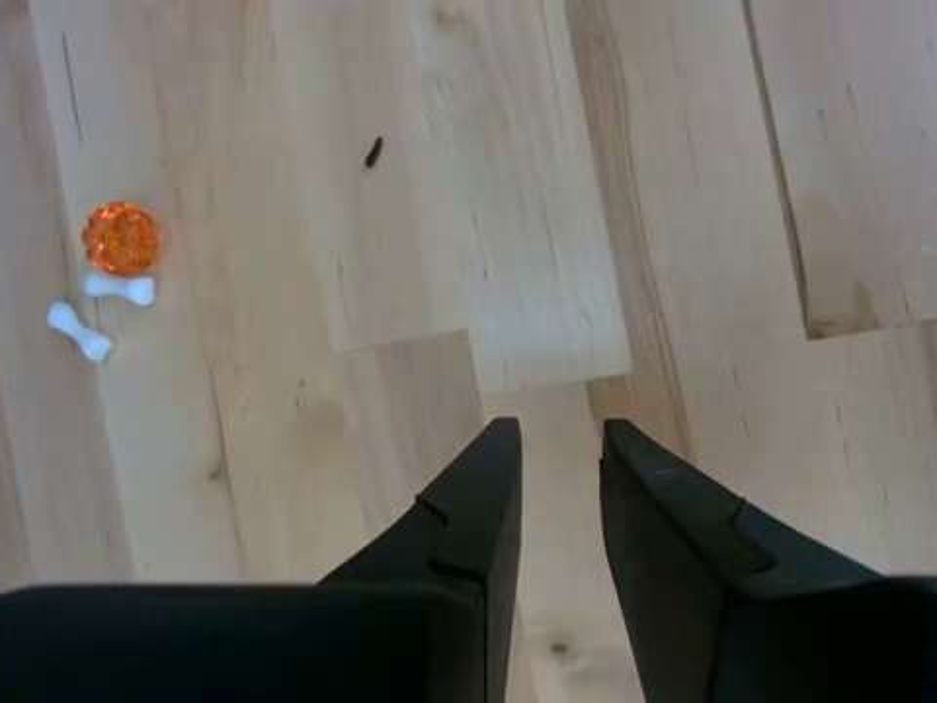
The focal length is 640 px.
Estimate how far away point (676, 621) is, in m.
0.073
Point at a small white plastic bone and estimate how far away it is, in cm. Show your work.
Pixel: (61, 315)
Endpoints: (51, 309), (106, 355)
Apparent span = √((106 - 51)² + (355 - 309)²) = 72 px
True span ≈ 2.5 cm
Distance from the camera = focal length · true span / apparent span = 640 · 2.5 / 72 = 22.2 cm
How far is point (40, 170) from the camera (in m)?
0.216
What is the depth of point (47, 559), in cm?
22.3
